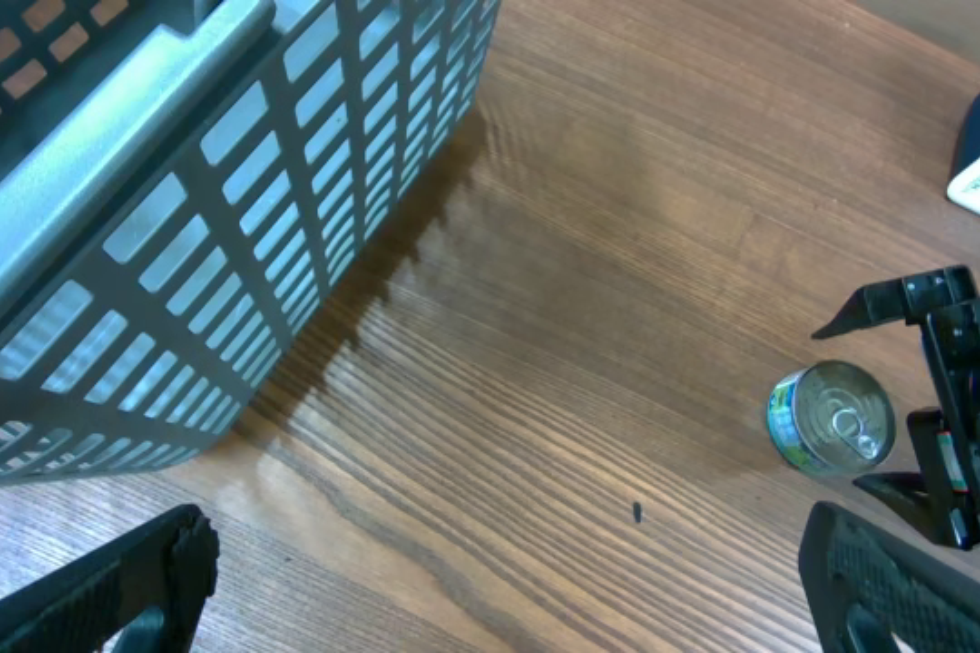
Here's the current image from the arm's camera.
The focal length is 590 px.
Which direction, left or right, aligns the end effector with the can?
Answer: Right
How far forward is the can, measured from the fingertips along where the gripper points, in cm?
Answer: Around 24.2 centimetres
